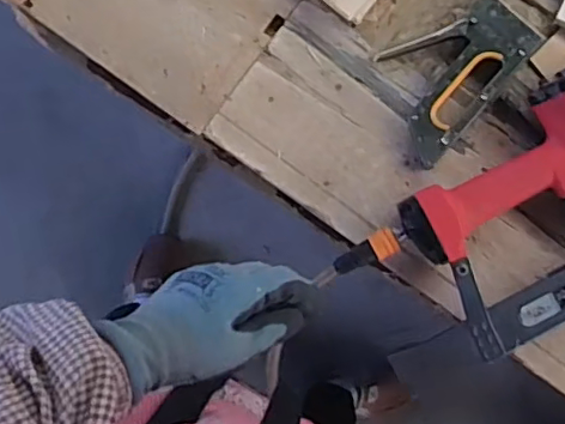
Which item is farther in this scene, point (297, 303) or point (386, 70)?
point (386, 70)

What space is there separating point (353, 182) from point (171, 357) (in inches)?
12.11

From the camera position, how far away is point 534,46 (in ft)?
2.15

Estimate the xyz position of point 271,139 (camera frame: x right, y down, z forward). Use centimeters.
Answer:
(-1.1, -7.4, 69.3)

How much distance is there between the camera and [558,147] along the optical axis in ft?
2.04

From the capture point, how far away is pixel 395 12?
695 millimetres

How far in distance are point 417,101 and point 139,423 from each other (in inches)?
15.19

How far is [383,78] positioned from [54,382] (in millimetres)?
435

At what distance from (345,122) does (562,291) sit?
269mm

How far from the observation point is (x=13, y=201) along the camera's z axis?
1.40 metres

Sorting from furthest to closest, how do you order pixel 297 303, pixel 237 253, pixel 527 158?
1. pixel 237 253
2. pixel 527 158
3. pixel 297 303

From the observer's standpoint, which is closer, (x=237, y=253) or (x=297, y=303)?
(x=297, y=303)

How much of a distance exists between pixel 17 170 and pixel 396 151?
94.3cm

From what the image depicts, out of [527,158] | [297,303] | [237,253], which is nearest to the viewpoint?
[297,303]

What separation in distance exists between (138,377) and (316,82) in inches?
14.60

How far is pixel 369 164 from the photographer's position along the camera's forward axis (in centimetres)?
68.8

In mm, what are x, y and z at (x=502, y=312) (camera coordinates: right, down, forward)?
(208, 95, 636)

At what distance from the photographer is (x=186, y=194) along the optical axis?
134.1cm

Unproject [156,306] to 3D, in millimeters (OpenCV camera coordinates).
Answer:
(-80, 60, 462)

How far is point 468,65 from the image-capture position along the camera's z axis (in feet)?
2.17

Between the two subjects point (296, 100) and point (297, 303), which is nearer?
point (297, 303)

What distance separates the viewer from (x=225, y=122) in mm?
698

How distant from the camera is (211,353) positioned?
0.45m
